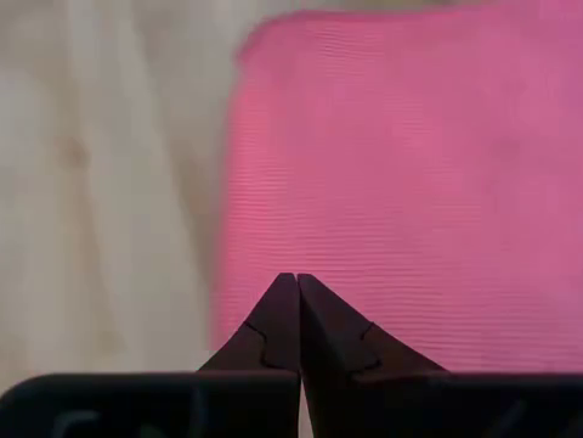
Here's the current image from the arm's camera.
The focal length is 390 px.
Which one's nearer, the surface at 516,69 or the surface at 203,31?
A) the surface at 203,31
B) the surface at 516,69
B
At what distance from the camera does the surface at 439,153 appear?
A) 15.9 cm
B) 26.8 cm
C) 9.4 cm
A
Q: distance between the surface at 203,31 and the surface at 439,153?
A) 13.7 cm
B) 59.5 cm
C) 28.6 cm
A
